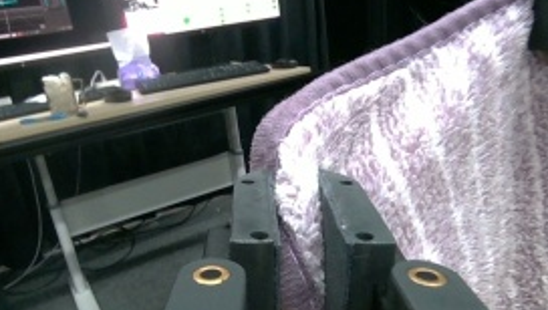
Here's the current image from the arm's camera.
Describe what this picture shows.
A dark two-fingered gripper holds a fuzzy purple and white cloth, with a desk carrying a keyboard and monitors in the background.
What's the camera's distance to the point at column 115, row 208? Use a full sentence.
The camera is separated from the point at column 115, row 208 by 5.4 ft.
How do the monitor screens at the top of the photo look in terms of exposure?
At least one screen is bright and washed out, so what it displays is hard to read.
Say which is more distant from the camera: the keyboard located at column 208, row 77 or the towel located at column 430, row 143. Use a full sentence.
Seen from the camera, of the keyboard located at column 208, row 77 and the towel located at column 430, row 143 the further one is the keyboard.
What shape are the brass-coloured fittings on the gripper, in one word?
Round
